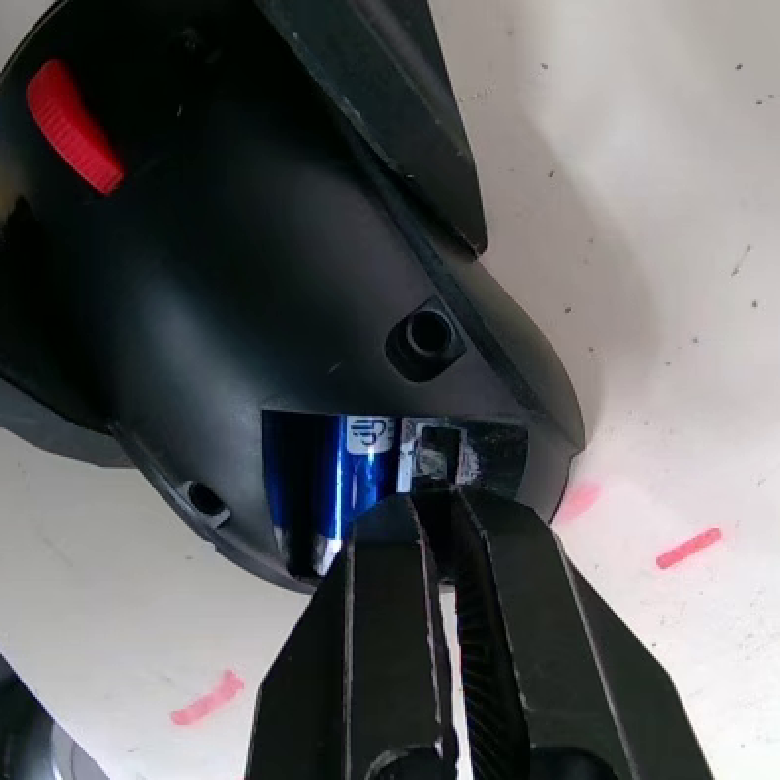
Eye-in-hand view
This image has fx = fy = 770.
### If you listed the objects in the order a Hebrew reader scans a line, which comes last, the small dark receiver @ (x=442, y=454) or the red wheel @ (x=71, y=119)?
the red wheel

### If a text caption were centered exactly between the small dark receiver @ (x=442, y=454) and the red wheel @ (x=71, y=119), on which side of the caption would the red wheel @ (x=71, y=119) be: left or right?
left

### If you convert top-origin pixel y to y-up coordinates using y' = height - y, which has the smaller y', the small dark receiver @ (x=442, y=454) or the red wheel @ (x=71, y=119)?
the small dark receiver

